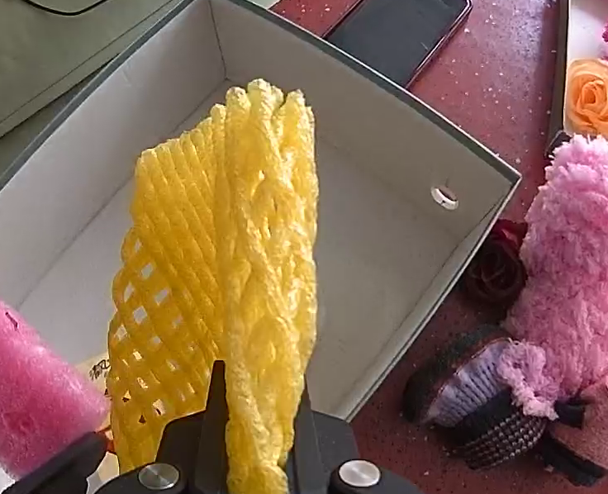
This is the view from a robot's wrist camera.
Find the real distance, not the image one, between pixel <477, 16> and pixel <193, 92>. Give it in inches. About 9.2in
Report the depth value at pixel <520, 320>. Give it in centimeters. About 26.3cm
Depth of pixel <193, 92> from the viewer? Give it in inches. About 12.4in
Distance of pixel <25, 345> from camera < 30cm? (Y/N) Y
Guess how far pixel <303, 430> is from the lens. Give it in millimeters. About 92mm
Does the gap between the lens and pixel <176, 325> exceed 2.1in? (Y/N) Y
